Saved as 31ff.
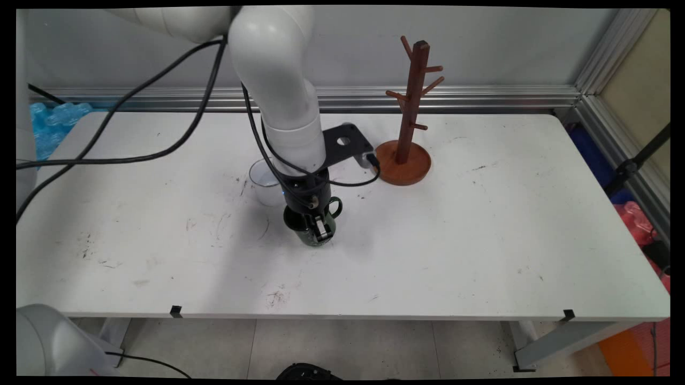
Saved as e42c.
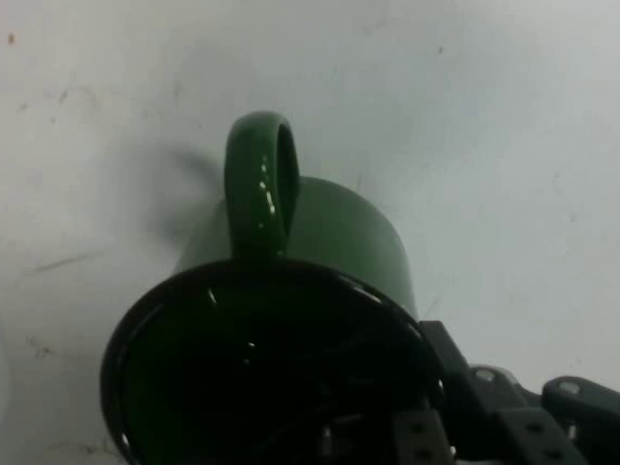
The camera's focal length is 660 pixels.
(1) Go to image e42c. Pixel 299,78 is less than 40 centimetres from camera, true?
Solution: Yes
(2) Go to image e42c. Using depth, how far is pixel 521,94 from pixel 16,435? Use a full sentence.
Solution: The estimated distance from pixel 16,435 to pixel 521,94 is 25.8 centimetres.
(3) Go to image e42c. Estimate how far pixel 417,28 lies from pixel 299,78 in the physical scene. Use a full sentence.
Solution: Between pixel 299,78 and pixel 417,28, the distance is 5.0 centimetres.
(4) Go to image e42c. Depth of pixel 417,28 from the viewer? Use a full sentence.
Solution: The camera's distance to pixel 417,28 comes out to 25.8 centimetres.
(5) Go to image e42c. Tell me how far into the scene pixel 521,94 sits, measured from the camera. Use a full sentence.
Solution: Pixel 521,94 is at a depth of 26.5 centimetres.
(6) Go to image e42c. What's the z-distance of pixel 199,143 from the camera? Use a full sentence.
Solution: Pixel 199,143 is at a depth of 26.5 centimetres.
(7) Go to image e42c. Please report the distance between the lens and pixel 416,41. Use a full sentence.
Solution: From where the picture was taken, pixel 416,41 is about 25.9 centimetres away.
